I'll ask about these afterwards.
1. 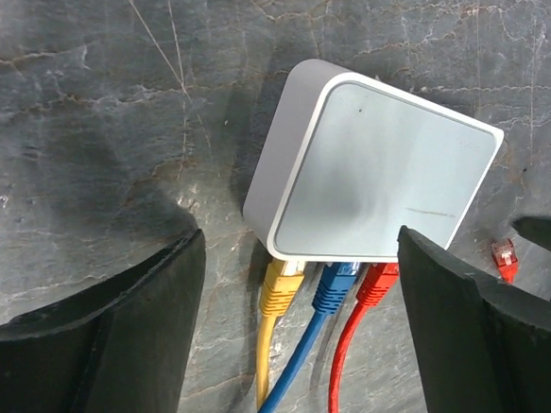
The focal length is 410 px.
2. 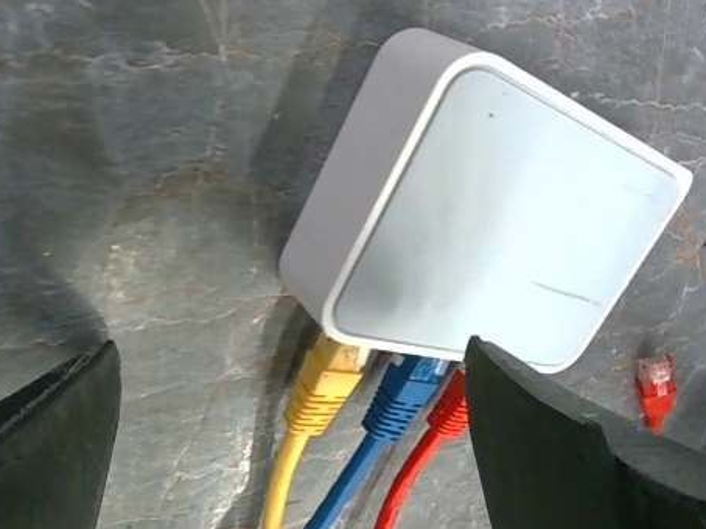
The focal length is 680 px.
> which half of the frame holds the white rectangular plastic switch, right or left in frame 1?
Right.
